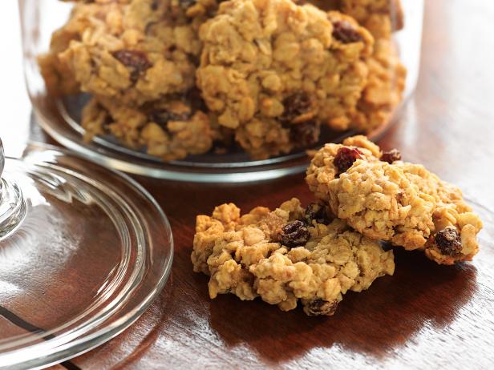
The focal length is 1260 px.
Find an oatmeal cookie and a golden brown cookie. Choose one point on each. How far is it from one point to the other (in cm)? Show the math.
Oatmeal cookie: pixel (285, 255), depth ≈ 42.0 cm
Golden brown cookie: pixel (394, 200), depth ≈ 42.0 cm
Offset in the image plane ≈ 4.1 cm
Depth offset = 42.0 − 42.0 = 0.0 cm
Straight-line distance = √(offset in the image plane² + depth offset²) = √(4.1² + 0.0²) = 4.1 cm
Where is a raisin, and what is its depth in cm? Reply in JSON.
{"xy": [166, 117], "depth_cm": 48.2}
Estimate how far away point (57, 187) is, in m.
0.473
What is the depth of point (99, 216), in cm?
46.3
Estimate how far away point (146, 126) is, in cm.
48.9
